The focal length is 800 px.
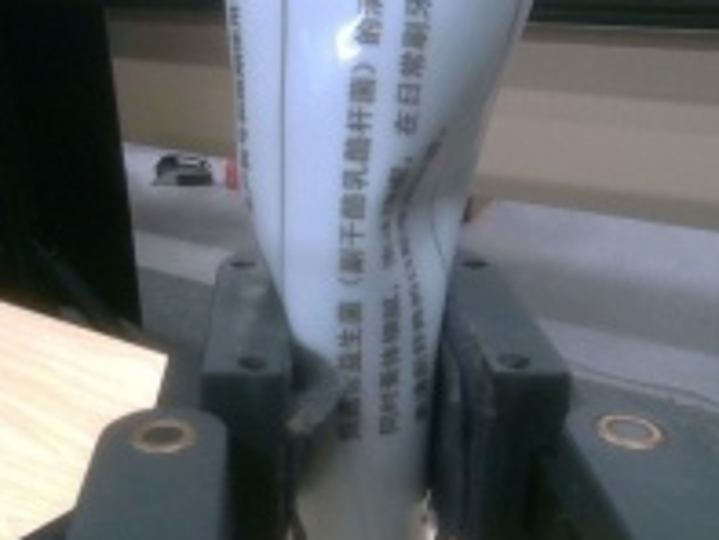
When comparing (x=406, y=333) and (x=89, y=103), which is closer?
(x=406, y=333)

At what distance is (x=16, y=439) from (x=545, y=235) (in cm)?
195.1

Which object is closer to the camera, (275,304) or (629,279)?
(275,304)

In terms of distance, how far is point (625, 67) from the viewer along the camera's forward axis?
1.44m

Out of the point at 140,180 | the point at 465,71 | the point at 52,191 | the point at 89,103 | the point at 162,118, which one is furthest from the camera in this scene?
the point at 140,180

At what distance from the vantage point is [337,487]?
8.8cm

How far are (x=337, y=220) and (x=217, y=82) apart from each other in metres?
1.80

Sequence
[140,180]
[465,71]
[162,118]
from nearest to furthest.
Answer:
[465,71]
[162,118]
[140,180]

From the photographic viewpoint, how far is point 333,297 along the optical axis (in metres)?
0.08

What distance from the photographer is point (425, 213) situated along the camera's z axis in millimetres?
79

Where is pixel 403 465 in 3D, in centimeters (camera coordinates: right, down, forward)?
(0.5, 2.2, 8.9)

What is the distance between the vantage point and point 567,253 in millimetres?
2159

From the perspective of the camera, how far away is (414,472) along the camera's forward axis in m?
0.09

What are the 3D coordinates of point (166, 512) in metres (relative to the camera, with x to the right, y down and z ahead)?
(-0.015, 0.018, 0.059)

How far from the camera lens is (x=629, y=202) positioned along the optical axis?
1.54 meters

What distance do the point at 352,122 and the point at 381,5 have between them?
0.01 m

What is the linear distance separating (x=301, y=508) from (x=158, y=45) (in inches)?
73.90

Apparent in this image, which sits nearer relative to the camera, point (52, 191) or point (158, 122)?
point (52, 191)

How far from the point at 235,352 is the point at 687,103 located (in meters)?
1.49

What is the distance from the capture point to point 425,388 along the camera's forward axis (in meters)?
0.09

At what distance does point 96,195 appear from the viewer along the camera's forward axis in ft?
4.57

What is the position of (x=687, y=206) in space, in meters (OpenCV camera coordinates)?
(0.588, -0.116, 1.496)

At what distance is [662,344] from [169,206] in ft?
4.83
